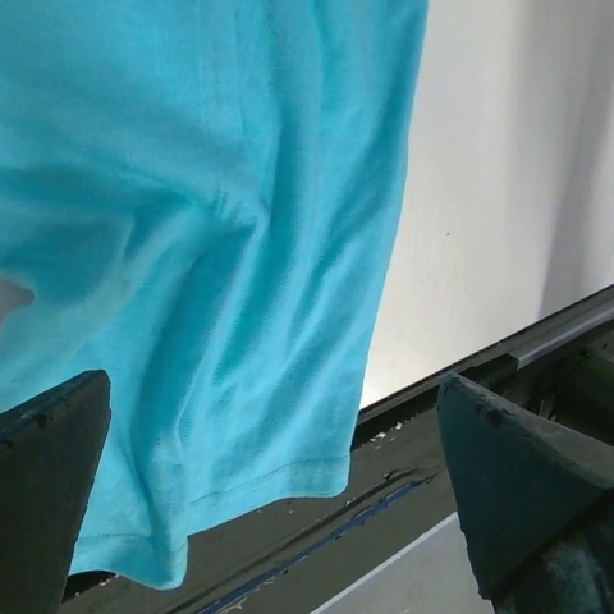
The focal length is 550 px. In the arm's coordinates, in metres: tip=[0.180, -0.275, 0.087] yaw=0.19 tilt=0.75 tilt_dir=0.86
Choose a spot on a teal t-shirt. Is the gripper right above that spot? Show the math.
Teal t-shirt: at (218, 256)
Spot straight below the gripper: (146, 284)
Error right in the image: about 0.028 m
Error up in the image: about 0.007 m
Image right, in the arm's axes = (cos(yaw), sin(yaw)) = (cos(0.19), sin(0.19)) = (0.982, 0.189)
Image up, in the arm's axes = (-sin(yaw), cos(yaw)) = (-0.189, 0.982)
Move = error right * image right + error up * image up = 0.028 * (0.982, 0.189) + 0.007 * (-0.189, 0.982) = (0.026, 0.012) m
Target = tip + move = (0.180, -0.275) + (0.026, 0.012) = (0.206, -0.263) m
Distance to move = sqrt(0.026^2 + 0.012^2) = 0.029 m
Lined up (within 0.02 m)? 0.029 >= 0.02, so no
